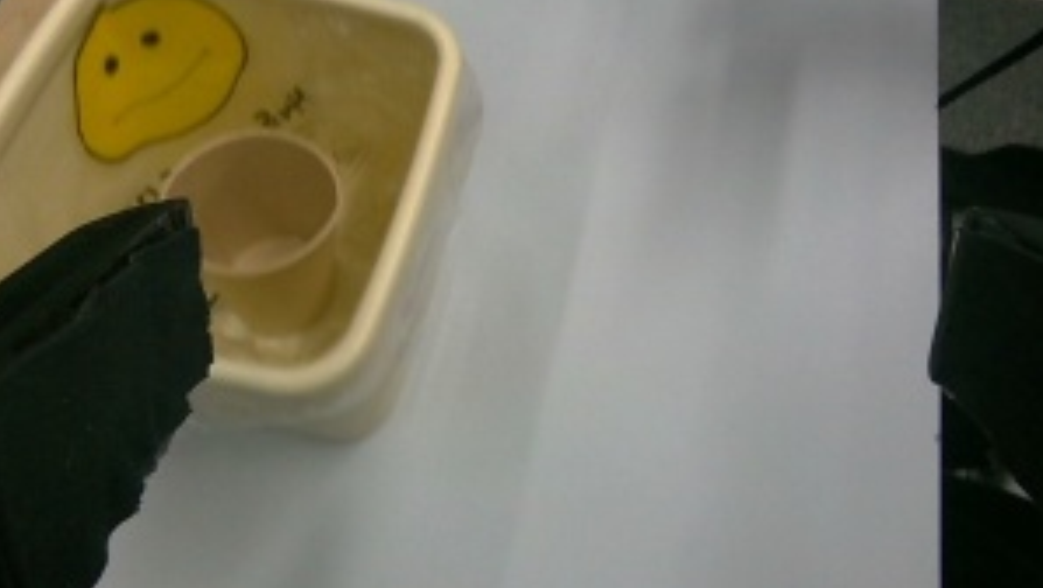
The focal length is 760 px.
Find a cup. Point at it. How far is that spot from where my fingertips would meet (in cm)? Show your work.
Where the fingertips would meet: pixel (561, 257), depth ≈ 11.4 cm
Cup: pixel (257, 183), depth ≈ 36.4 cm
Ahead = object depth − fingertip depth = 36.4 − 11.4 = 25.0 cm
Right of the fingertips ≈ -12.5 cm
Down from the fingertips ≈ -1.9 cm
Straight-line distance = √(ahead² + right² + down²) = √(25.0² + (-12.5)² + (-1.9)²) = 28.0 cm
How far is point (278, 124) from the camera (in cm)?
37.7
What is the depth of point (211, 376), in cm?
23.1
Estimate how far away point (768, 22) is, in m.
0.484
